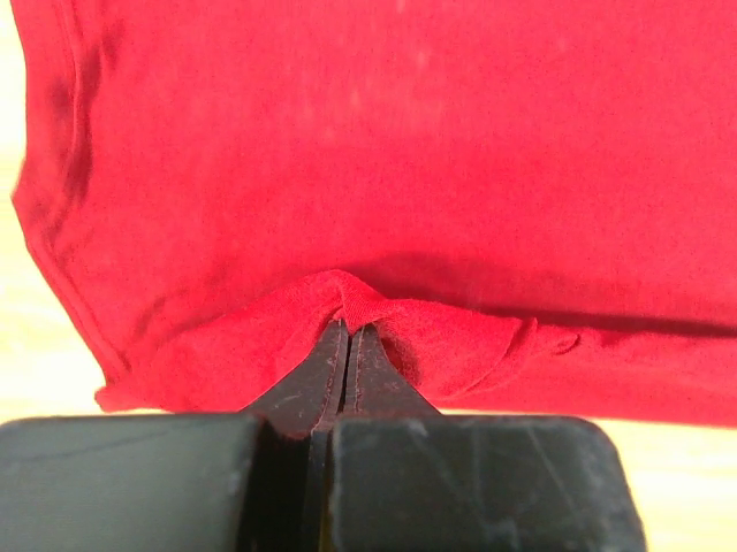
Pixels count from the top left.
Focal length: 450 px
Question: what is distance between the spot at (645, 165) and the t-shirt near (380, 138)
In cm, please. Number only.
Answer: 12.9

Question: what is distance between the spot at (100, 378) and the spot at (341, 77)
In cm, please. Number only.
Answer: 21.9

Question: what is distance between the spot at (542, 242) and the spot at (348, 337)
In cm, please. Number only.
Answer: 14.1

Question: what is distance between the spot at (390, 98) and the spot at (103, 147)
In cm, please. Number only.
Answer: 14.8

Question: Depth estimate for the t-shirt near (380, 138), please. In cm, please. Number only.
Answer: 21.9

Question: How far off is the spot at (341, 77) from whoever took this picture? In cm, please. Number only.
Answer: 21.3

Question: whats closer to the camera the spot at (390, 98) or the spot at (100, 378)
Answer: spot at (390, 98)

